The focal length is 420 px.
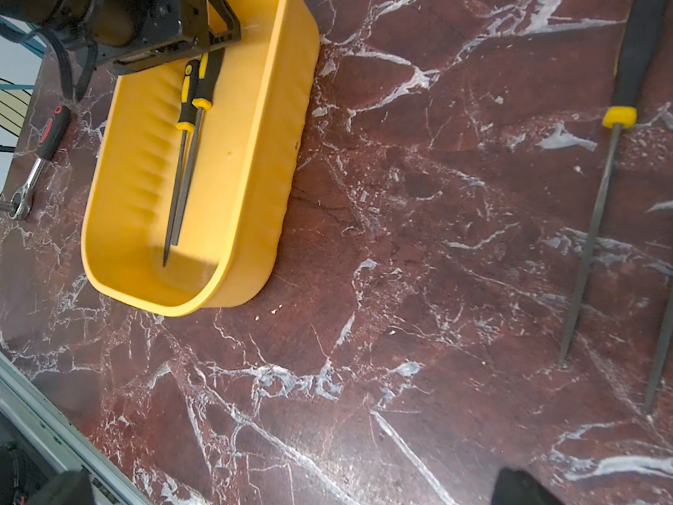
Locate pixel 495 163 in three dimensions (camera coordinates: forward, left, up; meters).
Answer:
(0.251, -0.088, 0.047)

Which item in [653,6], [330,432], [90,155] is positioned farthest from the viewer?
[90,155]

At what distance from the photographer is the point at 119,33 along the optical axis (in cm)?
24.6

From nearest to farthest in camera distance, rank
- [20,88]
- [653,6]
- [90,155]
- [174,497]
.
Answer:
1. [653,6]
2. [174,497]
3. [90,155]
4. [20,88]

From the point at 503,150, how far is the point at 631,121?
5.7 centimetres

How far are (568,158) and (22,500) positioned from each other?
52.3cm

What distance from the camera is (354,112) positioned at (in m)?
0.300

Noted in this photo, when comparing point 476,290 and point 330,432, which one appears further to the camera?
point 330,432

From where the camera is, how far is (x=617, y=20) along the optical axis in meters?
0.237

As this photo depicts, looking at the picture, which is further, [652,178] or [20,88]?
[20,88]

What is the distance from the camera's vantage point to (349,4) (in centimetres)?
31.8

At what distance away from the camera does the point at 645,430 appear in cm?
20.2

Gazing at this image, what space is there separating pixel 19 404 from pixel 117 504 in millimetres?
198

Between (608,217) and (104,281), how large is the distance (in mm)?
320

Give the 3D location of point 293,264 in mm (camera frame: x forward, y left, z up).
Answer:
(301, 33, -8)

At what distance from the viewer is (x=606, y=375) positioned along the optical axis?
8.33 inches

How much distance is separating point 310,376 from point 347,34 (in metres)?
0.231

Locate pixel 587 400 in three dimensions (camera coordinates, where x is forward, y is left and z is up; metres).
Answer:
(0.213, -0.116, -0.065)

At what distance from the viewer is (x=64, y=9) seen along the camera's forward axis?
212 mm

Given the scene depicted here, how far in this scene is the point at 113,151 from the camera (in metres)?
0.331

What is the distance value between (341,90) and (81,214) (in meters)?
0.325

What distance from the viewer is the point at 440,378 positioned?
0.244m

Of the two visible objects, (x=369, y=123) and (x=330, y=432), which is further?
(x=369, y=123)
